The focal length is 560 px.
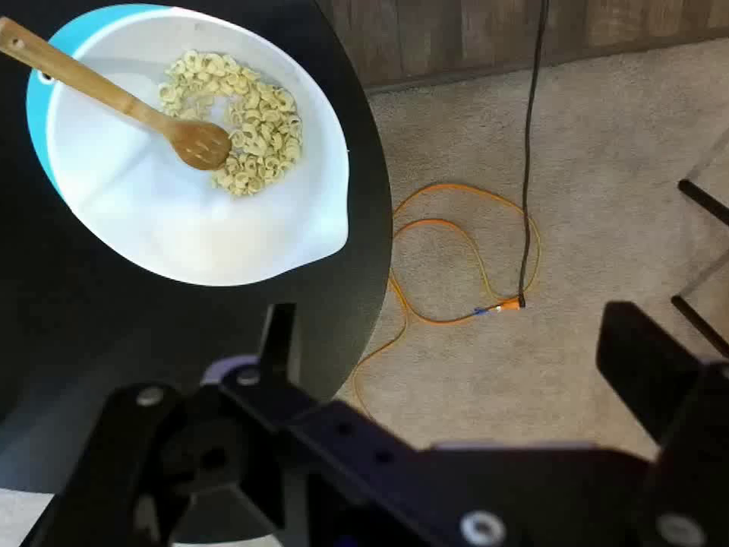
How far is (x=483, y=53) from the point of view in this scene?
1385 mm

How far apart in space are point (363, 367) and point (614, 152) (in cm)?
101.2

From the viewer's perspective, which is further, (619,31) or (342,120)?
(619,31)

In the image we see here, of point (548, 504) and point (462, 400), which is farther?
point (462, 400)

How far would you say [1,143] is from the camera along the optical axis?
68.5 centimetres

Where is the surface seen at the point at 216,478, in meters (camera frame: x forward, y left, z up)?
(0.114, 0.030, -0.042)

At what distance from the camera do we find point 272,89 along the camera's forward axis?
640 millimetres

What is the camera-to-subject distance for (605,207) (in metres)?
1.62

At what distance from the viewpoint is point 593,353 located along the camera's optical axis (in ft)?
6.29

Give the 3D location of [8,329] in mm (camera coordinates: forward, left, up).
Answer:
(835, 543, -85)

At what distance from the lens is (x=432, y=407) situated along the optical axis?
200.9 cm

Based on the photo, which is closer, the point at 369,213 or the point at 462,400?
the point at 369,213

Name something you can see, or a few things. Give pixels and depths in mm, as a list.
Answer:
- bowl (201, 236): 656 mm
- spoon (111, 95): 524 mm

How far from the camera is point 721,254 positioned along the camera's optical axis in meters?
1.73

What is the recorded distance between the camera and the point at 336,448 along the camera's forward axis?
0.287 feet

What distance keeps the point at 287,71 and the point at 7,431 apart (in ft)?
2.67

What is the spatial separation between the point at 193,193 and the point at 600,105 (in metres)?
1.18

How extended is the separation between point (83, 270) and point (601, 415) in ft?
6.18
